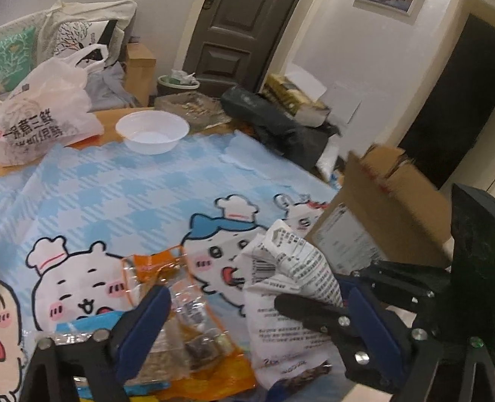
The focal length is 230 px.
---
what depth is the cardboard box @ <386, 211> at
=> Approx. 199 mm
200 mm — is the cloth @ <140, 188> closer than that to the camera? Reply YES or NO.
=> NO
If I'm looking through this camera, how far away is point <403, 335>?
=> Approx. 59 mm
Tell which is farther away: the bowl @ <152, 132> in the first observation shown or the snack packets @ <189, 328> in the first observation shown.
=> The bowl
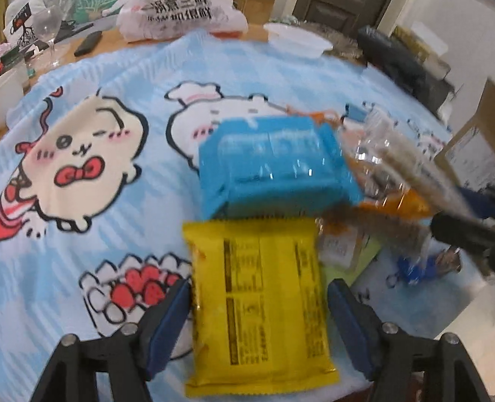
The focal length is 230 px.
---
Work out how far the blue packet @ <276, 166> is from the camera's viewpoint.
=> Approx. 128 mm
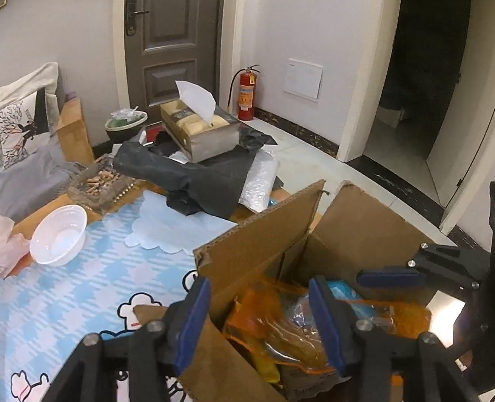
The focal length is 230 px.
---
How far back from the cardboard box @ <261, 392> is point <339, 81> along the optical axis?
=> Approx. 1182 mm
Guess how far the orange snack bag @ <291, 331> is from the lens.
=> Approx. 171 mm
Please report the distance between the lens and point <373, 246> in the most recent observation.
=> Approx. 201 mm
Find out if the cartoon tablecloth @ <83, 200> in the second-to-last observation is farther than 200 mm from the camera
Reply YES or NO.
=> NO
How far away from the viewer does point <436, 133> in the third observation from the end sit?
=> Approx. 1955 mm
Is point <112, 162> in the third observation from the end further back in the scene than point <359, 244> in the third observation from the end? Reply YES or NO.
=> YES
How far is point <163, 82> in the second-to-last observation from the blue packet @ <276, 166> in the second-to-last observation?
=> Approx. 207 mm
